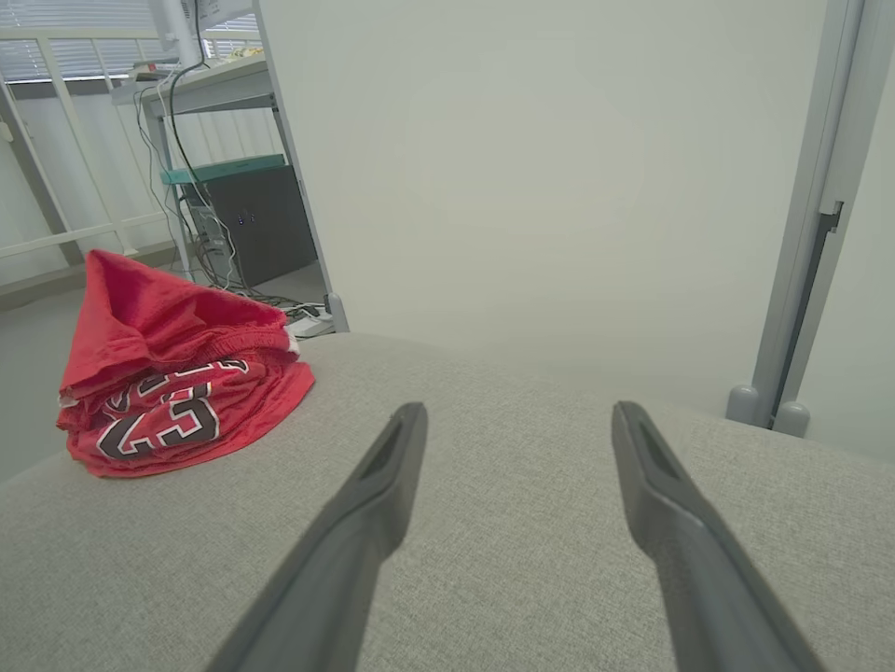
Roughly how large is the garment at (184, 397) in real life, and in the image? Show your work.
Actual size ≈ 15.6 cm
Endpoints: (169, 470), (207, 287)
Size in the image = √((207 - 169)² + (470 - 287)²) = 187 px
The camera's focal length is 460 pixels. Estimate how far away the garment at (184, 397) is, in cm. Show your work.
Distance from the camera = focal length × actual size / size in the image = 460 × 15.6 / 187 = 38.4 cm
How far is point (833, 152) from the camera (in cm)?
49.3
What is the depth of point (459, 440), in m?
0.381
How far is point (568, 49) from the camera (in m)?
0.604
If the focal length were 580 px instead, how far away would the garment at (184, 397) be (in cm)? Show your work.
Distance from the camera = focal length × actual size / size in the image = 580 × 15.6 / 187 = 48.4 cm
